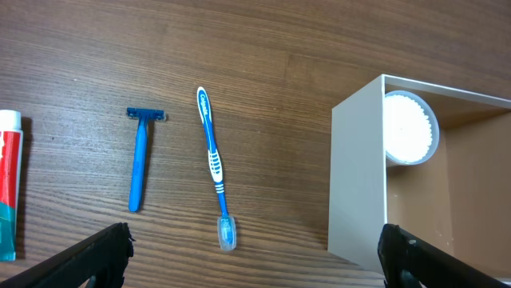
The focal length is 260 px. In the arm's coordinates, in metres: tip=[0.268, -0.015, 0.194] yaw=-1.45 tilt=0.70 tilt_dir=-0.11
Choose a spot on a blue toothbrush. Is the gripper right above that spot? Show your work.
Blue toothbrush: pixel (226, 223)
Going straight down, the gripper lands at: (220, 214)
Offset right in the picture ≈ 0.006 m
Offset up in the picture ≈ -0.009 m
Picture right, in the arm's axes = (cos(yaw), sin(yaw)) = (cos(-1.45), sin(-1.45)) = (0.121, -0.993)
Picture up, in the arm's axes = (-sin(yaw), cos(yaw)) = (0.993, 0.121)
Move = offset right × picture right + offset up × picture up = 0.006 × (0.121, -0.993) + (-0.009) × (0.993, 0.121) = (-0.008, -0.007) m
Goal = tip + move = (0.268, -0.015) + (-0.008, -0.007) = (0.260, -0.022) m
Distance to move = √((-0.008)² + (-0.007)²) = 0.011 m
Lined up (within 0.02 m)? 0.011 < 0.02, so yes
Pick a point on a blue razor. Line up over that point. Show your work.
Blue razor: pixel (148, 115)
Going straight down, the gripper lands at: (220, 214)
Offset right in the picture ≈ -0.085 m
Offset up in the picture ≈ 0.107 m
Picture right, in the arm's axes = (cos(yaw), sin(yaw)) = (cos(-1.45), sin(-1.45)) = (0.121, -0.993)
Picture up, in the arm's axes = (-sin(yaw), cos(yaw)) = (0.993, 0.121)
Move = offset right × picture right + offset up × picture up = -0.085 × (0.121, -0.993) + 0.107 × (0.993, 0.121) = (0.096, 0.097) m
Goal = tip + move = (0.268, -0.015) + (0.096, 0.097) = (0.364, 0.082) m
Distance to move = √(0.096² + 0.097²) = 0.136 m
Lined up to begin with (within 0.02 m)? 0.136 ≥ 0.02, so no
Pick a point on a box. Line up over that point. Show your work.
Box: pixel (442, 197)
Going straight down, the gripper lands at: (220, 214)
Offset right in the picture ≈ 0.307 m
Offset up in the picture ≈ 0.021 m
Picture right, in the arm's axes = (cos(yaw), sin(yaw)) = (cos(-1.45), sin(-1.45)) = (0.121, -0.993)
Picture up, in the arm's axes = (-sin(yaw), cos(yaw)) = (0.993, 0.121)
Move = offset right × picture right + offset up × picture up = 0.307 × (0.121, -0.993) + 0.021 × (0.993, 0.121) = (0.058, -0.302) m
Goal = tip + move = (0.268, -0.015) + (0.058, -0.302) = (0.326, -0.317) m
Distance to move = √(0.058² + (-0.302)²) = 0.308 m
Lined up to begin with (within 0.02 m)? 0.308 ≥ 0.02, so no
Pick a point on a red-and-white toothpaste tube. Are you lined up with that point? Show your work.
Red-and-white toothpaste tube: pixel (11, 133)
Going straight down, the gripper lands at: (220, 214)
Offset right in the picture ≈ -0.207 m
Offset up in the picture ≈ 0.077 m
Picture right, in the arm's axes = (cos(yaw), sin(yaw)) = (cos(-1.45), sin(-1.45)) = (0.121, -0.993)
Picture up, in the arm's axes = (-sin(yaw), cos(yaw)) = (0.993, 0.121)
Move = offset right × picture right + offset up × picture up = -0.207 × (0.121, -0.993) + 0.077 × (0.993, 0.121) = (0.051, 0.215) m
Goal = tip + move = (0.268, -0.015) + (0.051, 0.215) = (0.319, 0.200) m
Distance to move = √(0.051² + 0.215²) = 0.221 m
Lined up (within 0.02 m)? 0.221 ≥ 0.02, so no
